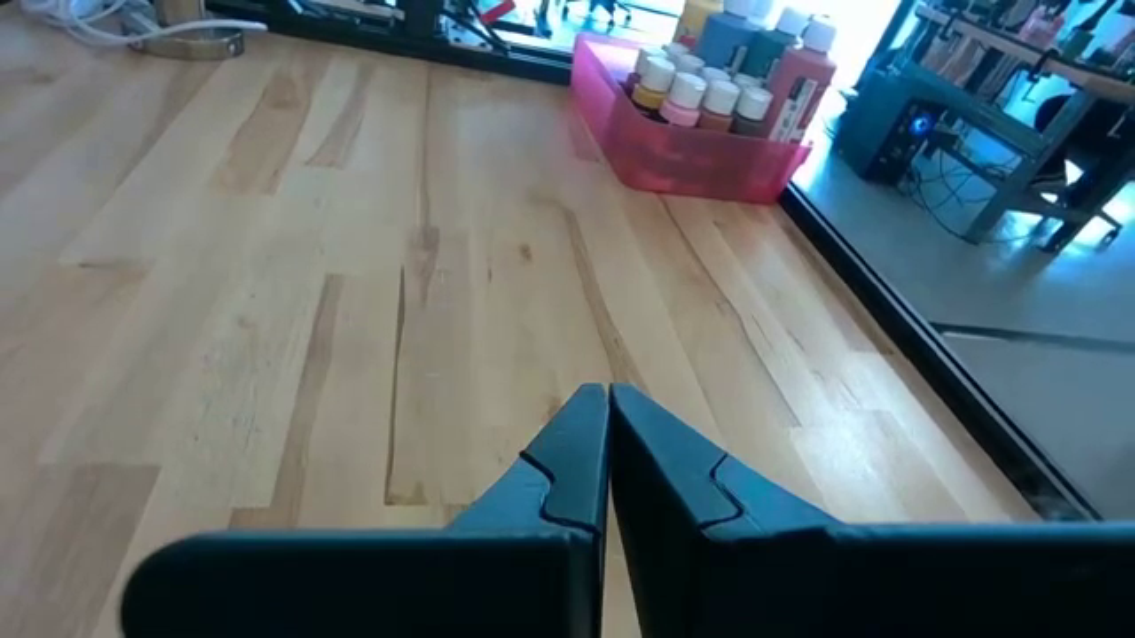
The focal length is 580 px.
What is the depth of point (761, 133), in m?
0.527
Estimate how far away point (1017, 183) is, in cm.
286.3
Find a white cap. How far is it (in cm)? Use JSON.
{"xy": [687, 89], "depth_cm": 48.4}
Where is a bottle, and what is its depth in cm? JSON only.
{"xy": [722, 91], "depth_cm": 49.3}
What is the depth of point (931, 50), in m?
3.412
